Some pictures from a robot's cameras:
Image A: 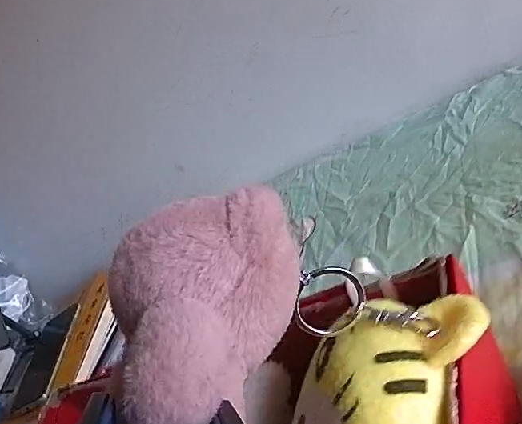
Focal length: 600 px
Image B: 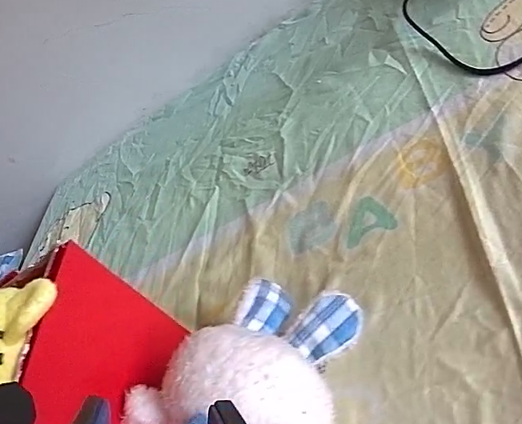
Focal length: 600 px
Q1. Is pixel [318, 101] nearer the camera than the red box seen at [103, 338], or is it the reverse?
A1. The nearer to the camera, of pixel [318, 101] and the red box seen at [103, 338], is the red box seen at [103, 338].

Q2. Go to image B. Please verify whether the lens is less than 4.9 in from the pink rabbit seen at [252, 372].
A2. no

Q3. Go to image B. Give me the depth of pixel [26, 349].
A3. The depth at pixel [26, 349] is 9.8 in.

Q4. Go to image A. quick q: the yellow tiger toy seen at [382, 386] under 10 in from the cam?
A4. yes

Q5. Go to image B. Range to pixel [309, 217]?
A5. The distance from the camera to pixel [309, 217] is 15.8 in.

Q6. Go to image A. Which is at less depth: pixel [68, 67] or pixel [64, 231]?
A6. For pixel [68, 67] versus pixel [64, 231], closer to the camera is pixel [68, 67].

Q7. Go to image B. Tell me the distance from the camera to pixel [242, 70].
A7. Pixel [242, 70] is at a depth of 25.0 in.

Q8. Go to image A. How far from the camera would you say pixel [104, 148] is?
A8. The distance between the lens and pixel [104, 148] is 31.7 in.

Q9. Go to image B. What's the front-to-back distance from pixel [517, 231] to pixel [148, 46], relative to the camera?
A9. Behind pixel [517, 231], at a greater camera distance, sits pixel [148, 46], by 15.7 in.

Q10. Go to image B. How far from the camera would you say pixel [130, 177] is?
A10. The depth of pixel [130, 177] is 26.0 in.

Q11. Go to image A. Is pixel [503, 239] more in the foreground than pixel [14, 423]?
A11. yes

